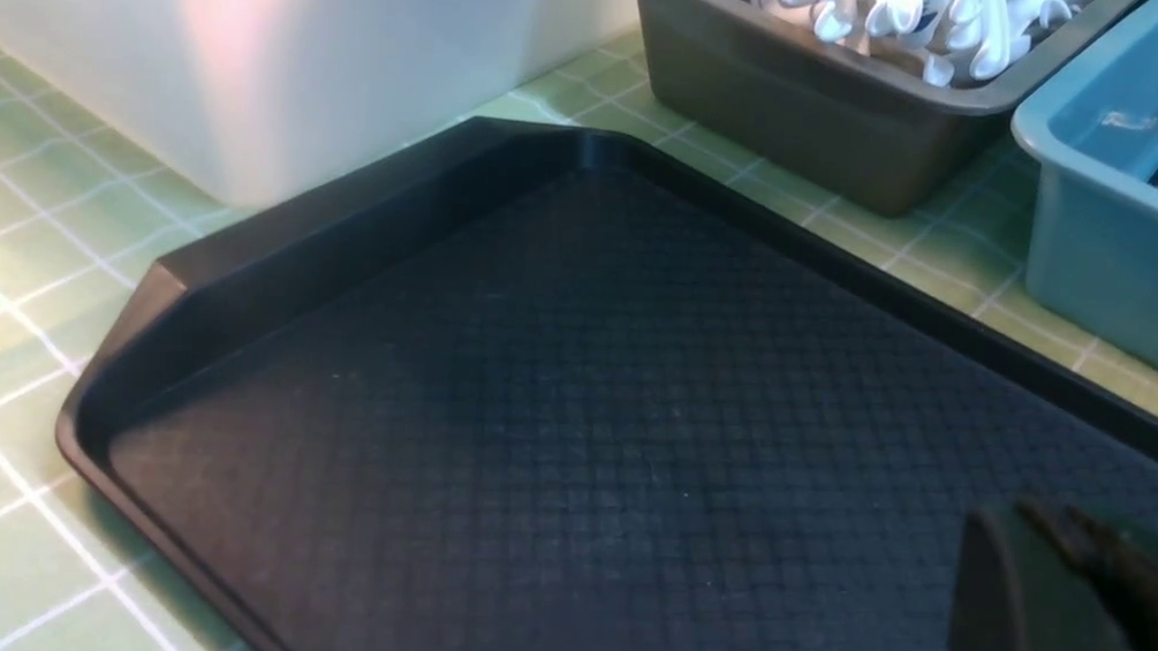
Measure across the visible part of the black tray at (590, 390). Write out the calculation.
True size ≈ 40.6 cm
Opposite edges: (61, 410), (1140, 410)
Size in pixels = 1140 - 61 = 1079 px
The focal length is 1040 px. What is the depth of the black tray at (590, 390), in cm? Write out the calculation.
Distance from the camera = focal length · true size / size in pixels = 1040 · 40.6 / 1079 = 39.1 cm
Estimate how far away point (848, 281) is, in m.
0.48
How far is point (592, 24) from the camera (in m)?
0.61
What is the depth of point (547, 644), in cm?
33.4
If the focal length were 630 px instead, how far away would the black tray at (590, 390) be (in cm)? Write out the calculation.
Distance from the camera = focal length · true size / size in pixels = 630 · 40.6 / 1079 = 23.7 cm
